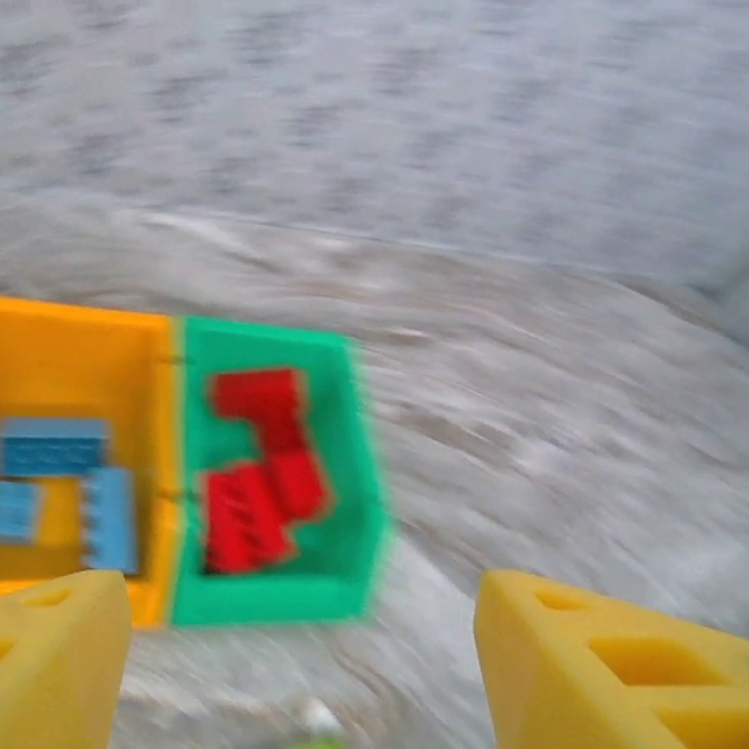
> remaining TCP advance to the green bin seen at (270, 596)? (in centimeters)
19.2 cm
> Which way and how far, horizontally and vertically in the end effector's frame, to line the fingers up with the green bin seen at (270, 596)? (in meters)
0.016 m to the left / 0.193 m down
